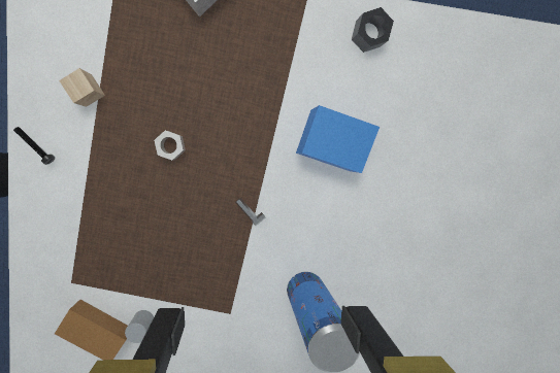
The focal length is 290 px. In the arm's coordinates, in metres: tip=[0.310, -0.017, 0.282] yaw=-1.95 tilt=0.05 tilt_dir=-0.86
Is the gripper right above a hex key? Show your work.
Hex key: at (250, 213)
Spot straight below the gripper: (248, 219)
Offset right in the picture ≈ 0.002 m
Offset up in the picture ≈ 0.011 m
Picture right, in the arm's axes = (cos(yaw), sin(yaw)) = (cos(-1.95), sin(-1.95)) = (-0.370, -0.929)
Picture up, in the arm's axes = (-sin(yaw), cos(yaw)) = (0.929, -0.370)
Move = offset right × picture right + offset up × picture up = 0.002 × (-0.370, -0.929) + 0.011 × (0.929, -0.370) = (0.009, -0.006) m
Goal = tip + move = (0.310, -0.017) + (0.009, -0.006) = (0.319, -0.023) m
Length of the move = √(0.009² + (-0.006)²) = 0.011 m
Lined up (within 0.02 m)? 0.011 < 0.02, so yes
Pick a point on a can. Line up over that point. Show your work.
Can: at (320, 324)
Spot straight below the gripper: (248, 219)
Offset right in the picture ≈ 0.067 m
Offset up in the picture ≈ -0.079 m
Picture right, in the arm's axes = (cos(yaw), sin(yaw)) = (cos(-1.95), sin(-1.95)) = (-0.370, -0.929)
Picture up, in the arm's axes = (-sin(yaw), cos(yaw)) = (0.929, -0.370)
Move = offset right × picture right + offset up × picture up = 0.067 × (-0.370, -0.929) + (-0.079) × (0.929, -0.370) = (-0.098, -0.033) m
Goal = tip + move = (0.310, -0.017) + (-0.098, -0.033) = (0.212, -0.050) m
Length of the move = √((-0.098)² + (-0.033)²) = 0.103 m
Lined up already (within 0.02 m)? 0.103 ≥ 0.02, so no
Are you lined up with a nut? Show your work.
Nut: at (161, 148)
Spot straight below the gripper: (248, 219)
Offset right in the picture ≈ -0.108 m
Offset up in the picture ≈ 0.096 m
Picture right, in the arm's axes = (cos(yaw), sin(yaw)) = (cos(-1.95), sin(-1.95)) = (-0.370, -0.929)
Picture up, in the arm's axes = (-sin(yaw), cos(yaw)) = (0.929, -0.370)
Move = offset right × picture right + offset up × picture up = -0.108 × (-0.370, -0.929) + 0.096 × (0.929, -0.370) = (0.129, 0.065) m
Goal = tip + move = (0.310, -0.017) + (0.129, 0.065) = (0.439, 0.048) m
Length of the move = √(0.129² + 0.065²) = 0.144 m
Lined up (within 0.02 m)? 0.144 ≥ 0.02, so no
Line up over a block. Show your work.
Block: at (337, 139)
Spot straight below the gripper: (248, 219)
Offset right in the picture ≈ 0.105 m
Offset up in the picture ≈ 0.106 m
Picture right, in the arm's axes = (cos(yaw), sin(yaw)) = (cos(-1.95), sin(-1.95)) = (-0.370, -0.929)
Picture up, in the arm's axes = (-sin(yaw), cos(yaw)) = (0.929, -0.370)
Move = offset right × picture right + offset up × picture up = 0.105 × (-0.370, -0.929) + 0.106 × (0.929, -0.370) = (0.060, -0.137) m
Goal = tip + move = (0.310, -0.017) + (0.060, -0.137) = (0.370, -0.154) m
Length of the move = √(0.060² + (-0.137)²) = 0.150 m
Lined up already (within 0.02 m)? 0.150 ≥ 0.02, so no
